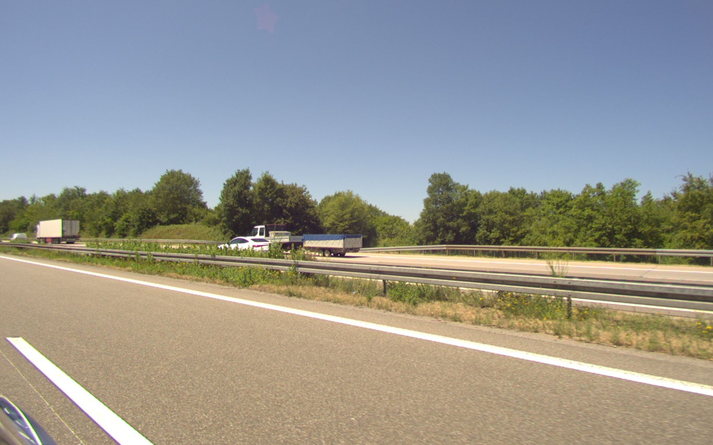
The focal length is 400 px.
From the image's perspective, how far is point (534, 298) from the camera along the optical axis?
23.2 ft

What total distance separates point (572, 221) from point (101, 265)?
56605mm

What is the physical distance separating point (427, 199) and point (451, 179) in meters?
5.70

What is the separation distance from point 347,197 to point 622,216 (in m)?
39.8

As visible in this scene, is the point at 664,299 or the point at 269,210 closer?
the point at 664,299

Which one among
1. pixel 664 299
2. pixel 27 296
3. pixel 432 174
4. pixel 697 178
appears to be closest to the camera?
pixel 664 299

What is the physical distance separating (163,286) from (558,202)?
62224mm

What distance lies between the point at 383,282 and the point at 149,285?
713cm

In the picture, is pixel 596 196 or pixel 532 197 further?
pixel 532 197

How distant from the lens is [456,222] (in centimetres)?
6113

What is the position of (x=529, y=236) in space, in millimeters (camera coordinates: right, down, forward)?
(24470, 2012, 57458)

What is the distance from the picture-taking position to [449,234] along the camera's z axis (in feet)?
201

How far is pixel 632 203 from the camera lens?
2124 inches

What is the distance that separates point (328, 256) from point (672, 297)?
7555mm

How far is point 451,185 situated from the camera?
6681cm

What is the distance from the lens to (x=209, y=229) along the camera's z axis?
68.0m

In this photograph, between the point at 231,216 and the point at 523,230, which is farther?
the point at 231,216

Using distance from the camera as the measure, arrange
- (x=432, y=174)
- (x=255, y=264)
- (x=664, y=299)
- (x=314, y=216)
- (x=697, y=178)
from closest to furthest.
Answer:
(x=664, y=299) → (x=255, y=264) → (x=697, y=178) → (x=432, y=174) → (x=314, y=216)

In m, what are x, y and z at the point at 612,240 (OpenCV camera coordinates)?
(33.22, 2.29, 52.75)

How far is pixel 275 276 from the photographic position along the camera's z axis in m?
11.3

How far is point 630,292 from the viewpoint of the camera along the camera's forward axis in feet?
20.1

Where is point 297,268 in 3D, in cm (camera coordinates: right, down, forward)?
(-161, 121, 1099)

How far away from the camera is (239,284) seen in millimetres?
11413
